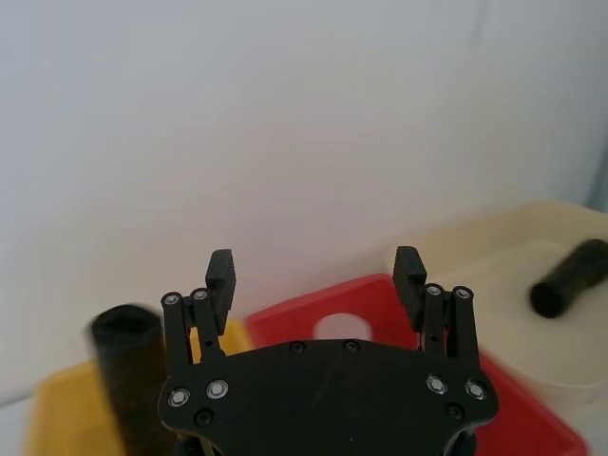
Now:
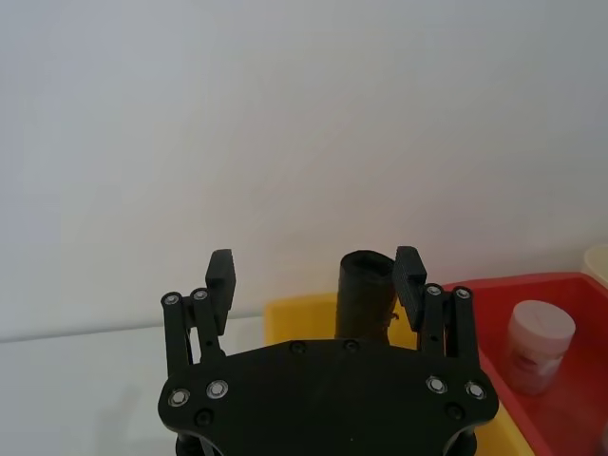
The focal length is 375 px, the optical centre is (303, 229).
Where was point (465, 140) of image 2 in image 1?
[256, 156]
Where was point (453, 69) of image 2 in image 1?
[227, 84]
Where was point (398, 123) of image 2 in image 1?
[176, 144]
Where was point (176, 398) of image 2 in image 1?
on the gripper
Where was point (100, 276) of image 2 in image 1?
out of view
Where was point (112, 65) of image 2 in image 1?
out of view
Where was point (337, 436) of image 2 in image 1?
on the gripper
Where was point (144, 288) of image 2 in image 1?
out of view
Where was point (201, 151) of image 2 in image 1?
out of view
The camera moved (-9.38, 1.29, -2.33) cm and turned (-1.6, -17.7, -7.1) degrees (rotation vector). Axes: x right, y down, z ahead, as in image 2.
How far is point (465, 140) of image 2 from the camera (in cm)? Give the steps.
Match in image 1: (256, 156)
Lens distortion: small
Without the rotation = (256, 156) rotated by (1.6, 17.7, 7.1) degrees = (383, 146)
Parallax in x = 383 - 465 = -82 px
Pixels from centre = 383 - 303 = 80 px
Depth = (focal length × move right - pixels from centre × move ahead) / parallax = (375 × (-9.38) - 80 × (-2.33)) / (-82) = (-3517.5 - (-186.4)) / (-82) = -3331.1 / (-82) = 40.6 cm
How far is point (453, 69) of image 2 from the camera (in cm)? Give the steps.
Match in image 1: (227, 84)
Lens distortion: small
Without the rotation = (227, 84) rotated by (1.6, 17.7, 7.1) degrees = (363, 72)
Parallax in x = 363 - 453 = -90 px
Pixels from centre = 363 - 303 = 60 px
Depth = (focal length × move right - pixels from centre × move ahead) / parallax = (375 × (-9.38) - 60 × (-2.33)) / (-90) = (-3517.5 - (-139.8)) / (-90) = -3377.7 / (-90) = 37.5 cm
